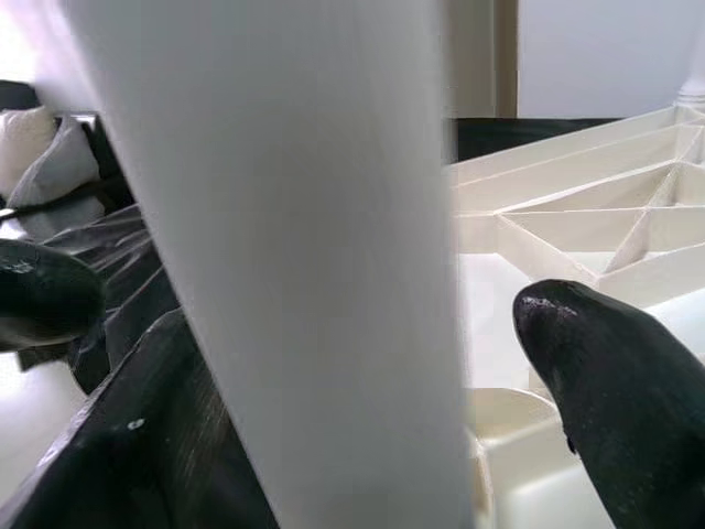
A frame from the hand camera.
Report the depth value at pixel [579, 408]. I need it in mm. -> 77 mm
I'd like the distance from the camera to pixel [308, 479]. I need it in mm. -> 70 mm
Depth to pixel [577, 410], please. I need it in mm. -> 77 mm
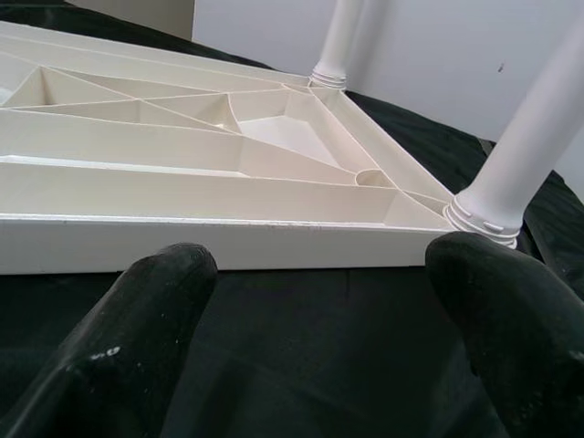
Report the depth value at pixel [328, 72]. I need it in mm. -> 475 mm
I'd like the distance from the camera to pixel [416, 213]. I need it in mm. -> 265 mm
Depth to pixel [76, 94], please. I need it in mm. -> 285 mm
